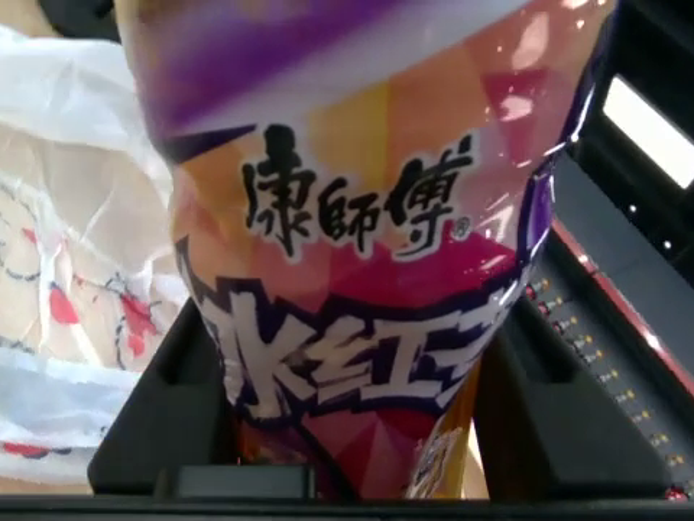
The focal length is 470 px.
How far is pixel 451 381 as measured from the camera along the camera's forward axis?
0.242 feet

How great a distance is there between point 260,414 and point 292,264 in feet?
0.094

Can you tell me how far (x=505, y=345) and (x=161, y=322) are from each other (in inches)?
13.66

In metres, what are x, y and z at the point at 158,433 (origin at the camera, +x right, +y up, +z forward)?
(-0.028, -0.026, 0.069)

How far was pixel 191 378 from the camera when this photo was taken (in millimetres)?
82

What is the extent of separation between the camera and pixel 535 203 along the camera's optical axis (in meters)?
0.063

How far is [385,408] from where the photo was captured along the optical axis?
0.072 meters

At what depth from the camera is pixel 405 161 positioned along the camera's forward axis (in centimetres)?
5.4

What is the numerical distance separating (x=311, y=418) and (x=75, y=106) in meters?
0.363

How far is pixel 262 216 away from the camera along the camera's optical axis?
5.7 centimetres

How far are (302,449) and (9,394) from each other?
202mm

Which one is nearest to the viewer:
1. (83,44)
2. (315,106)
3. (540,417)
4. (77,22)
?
(315,106)

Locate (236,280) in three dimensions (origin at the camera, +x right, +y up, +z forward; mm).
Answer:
(-15, -3, 62)

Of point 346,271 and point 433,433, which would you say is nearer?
point 346,271

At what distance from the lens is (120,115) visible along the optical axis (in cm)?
37.6

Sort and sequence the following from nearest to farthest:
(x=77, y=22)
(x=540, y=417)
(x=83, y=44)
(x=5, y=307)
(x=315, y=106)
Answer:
(x=315, y=106) < (x=540, y=417) < (x=5, y=307) < (x=83, y=44) < (x=77, y=22)

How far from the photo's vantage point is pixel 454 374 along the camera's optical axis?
0.073m

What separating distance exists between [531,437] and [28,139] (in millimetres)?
392

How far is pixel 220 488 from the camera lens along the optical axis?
5.8 cm

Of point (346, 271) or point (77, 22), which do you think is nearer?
point (346, 271)

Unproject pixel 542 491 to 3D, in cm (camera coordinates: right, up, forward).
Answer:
(2.8, -3.3, 6.9)

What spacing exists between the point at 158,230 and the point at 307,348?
0.403m

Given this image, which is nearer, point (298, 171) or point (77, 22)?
point (298, 171)
